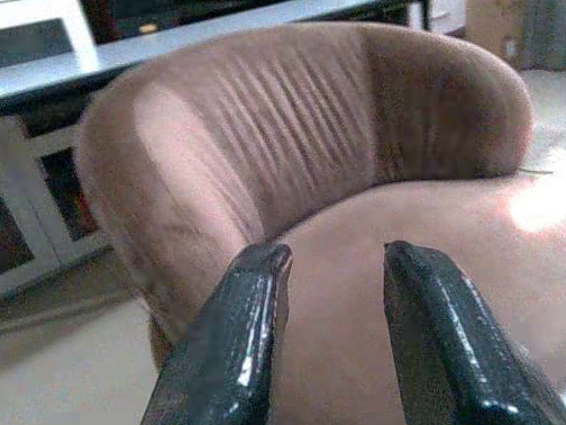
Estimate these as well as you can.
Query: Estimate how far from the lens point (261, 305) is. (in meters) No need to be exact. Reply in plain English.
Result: The estimated depth of point (261, 305) from the camera is 0.07 meters.
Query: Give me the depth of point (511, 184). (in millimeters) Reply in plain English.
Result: In this image, the depth of point (511, 184) is roughly 865 millimeters.
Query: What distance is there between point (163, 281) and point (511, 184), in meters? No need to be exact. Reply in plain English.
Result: Point (511, 184) lies at a distance from point (163, 281) of about 0.69 meters.
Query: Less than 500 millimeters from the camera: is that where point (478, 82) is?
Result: no
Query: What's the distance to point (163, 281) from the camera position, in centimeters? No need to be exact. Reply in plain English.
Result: The distance between the lens and point (163, 281) is 53 centimeters.
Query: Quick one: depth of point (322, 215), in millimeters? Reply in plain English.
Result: The estimated depth of point (322, 215) from the camera is 901 millimeters.
